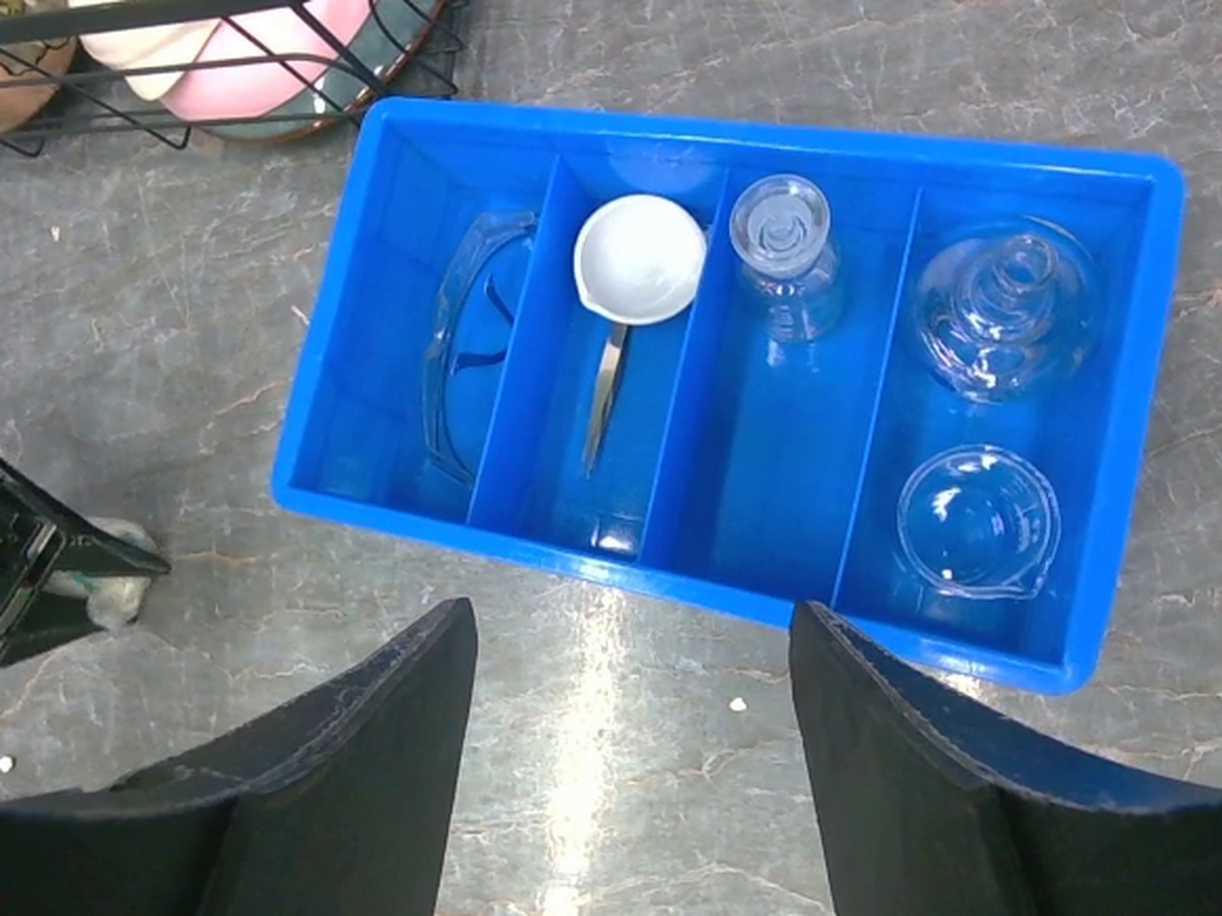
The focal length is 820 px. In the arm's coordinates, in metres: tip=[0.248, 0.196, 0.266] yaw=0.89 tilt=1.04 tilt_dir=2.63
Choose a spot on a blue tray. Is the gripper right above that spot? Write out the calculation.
Blue tray: pixel (759, 460)
Where the gripper would land: (756, 624)
Gap right in the image ≈ -0.007 m
Gap up in the image ≈ 0.079 m
Image right, in the arm's axes = (cos(yaw), sin(yaw)) = (cos(0.89), sin(0.89)) = (0.629, 0.777)
Image up, in the arm's axes = (-sin(yaw), cos(yaw)) = (-0.777, 0.629)
Move = gap right × image right + gap up × image up = -0.007 × (0.629, 0.777) + 0.079 × (-0.777, 0.629) = (-0.066, 0.044) m
Target = tip + move = (0.248, 0.196) + (-0.066, 0.044) = (0.182, 0.240) m
Length of the move = √((-0.066)² + 0.044²) = 0.079 m
Lined up (within 0.02 m)? 0.079 ≥ 0.02, so no
